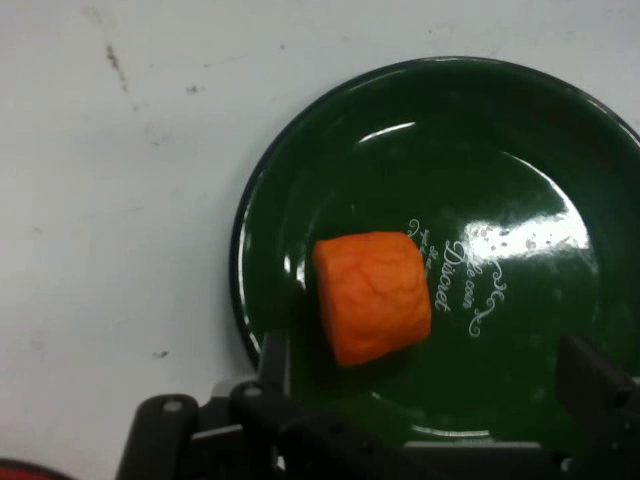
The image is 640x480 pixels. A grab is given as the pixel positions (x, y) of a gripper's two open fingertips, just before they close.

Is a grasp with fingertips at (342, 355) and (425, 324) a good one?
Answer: No

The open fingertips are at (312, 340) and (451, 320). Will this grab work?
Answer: Yes

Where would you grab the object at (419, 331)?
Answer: [[305, 316], [446, 281]]

